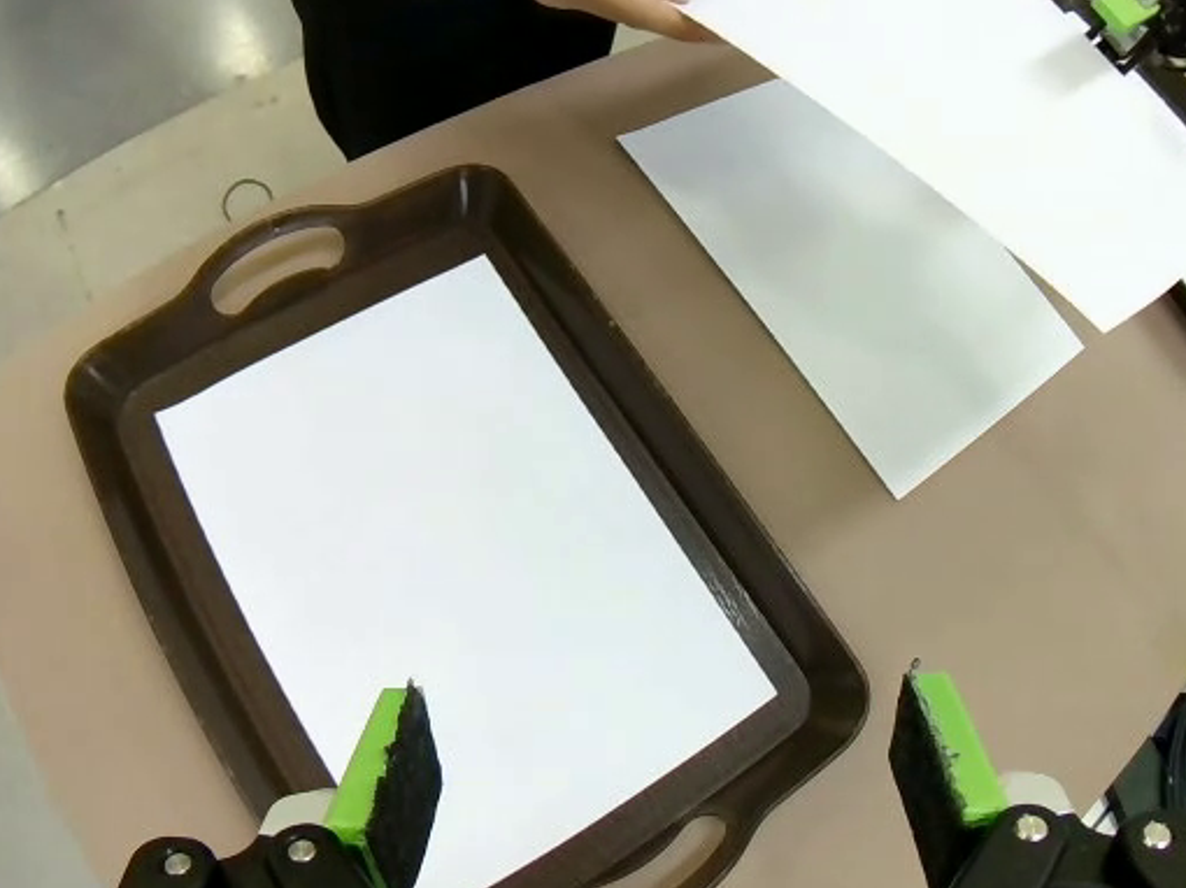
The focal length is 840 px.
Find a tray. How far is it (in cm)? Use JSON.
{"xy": [466, 212], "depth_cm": 48.5}
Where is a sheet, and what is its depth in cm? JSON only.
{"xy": [910, 321], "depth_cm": 52.7}
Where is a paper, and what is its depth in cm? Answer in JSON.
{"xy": [419, 512], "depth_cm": 42.1}
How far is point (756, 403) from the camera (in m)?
0.484
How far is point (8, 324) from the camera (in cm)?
120.6
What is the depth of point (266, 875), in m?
0.091
